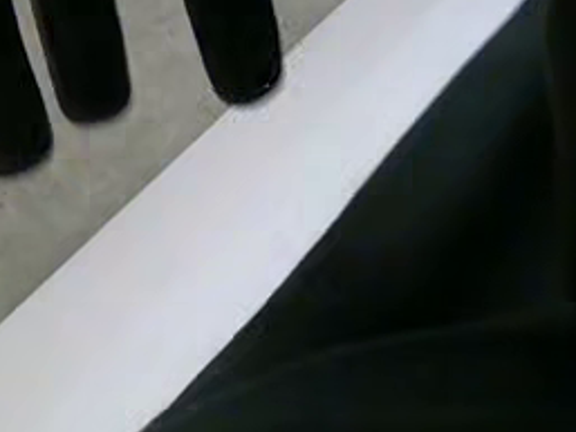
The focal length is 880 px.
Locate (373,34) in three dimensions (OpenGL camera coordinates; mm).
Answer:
(54, 117, -586)

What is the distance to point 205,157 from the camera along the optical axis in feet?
1.867

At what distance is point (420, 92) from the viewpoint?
423 mm

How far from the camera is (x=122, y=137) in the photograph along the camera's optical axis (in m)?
0.602

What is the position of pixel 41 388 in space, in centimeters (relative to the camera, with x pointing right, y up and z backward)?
(-10.8, -7.6, -37.4)

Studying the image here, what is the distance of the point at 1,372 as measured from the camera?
0.431 m

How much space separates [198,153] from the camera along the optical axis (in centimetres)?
59.7

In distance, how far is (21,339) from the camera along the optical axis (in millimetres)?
461

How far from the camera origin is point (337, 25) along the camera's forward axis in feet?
2.272

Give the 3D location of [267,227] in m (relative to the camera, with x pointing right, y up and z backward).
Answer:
(-0.009, -0.005, -0.385)

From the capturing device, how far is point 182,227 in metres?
0.465

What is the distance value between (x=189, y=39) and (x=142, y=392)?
393 mm

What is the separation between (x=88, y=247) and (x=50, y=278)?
0.031m

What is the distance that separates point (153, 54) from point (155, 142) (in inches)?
2.49

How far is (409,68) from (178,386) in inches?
9.50

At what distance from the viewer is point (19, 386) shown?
396 mm
